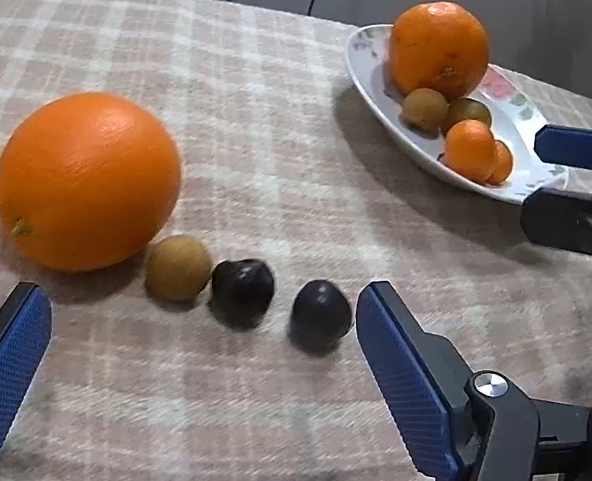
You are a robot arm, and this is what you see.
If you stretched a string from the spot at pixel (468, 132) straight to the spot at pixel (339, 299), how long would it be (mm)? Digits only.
147
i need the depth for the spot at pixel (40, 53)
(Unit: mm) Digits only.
239
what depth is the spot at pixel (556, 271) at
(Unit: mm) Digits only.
275
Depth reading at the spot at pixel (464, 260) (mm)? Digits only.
254
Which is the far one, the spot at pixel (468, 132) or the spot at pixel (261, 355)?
spot at pixel (468, 132)
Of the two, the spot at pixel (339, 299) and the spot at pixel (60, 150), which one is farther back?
spot at pixel (339, 299)
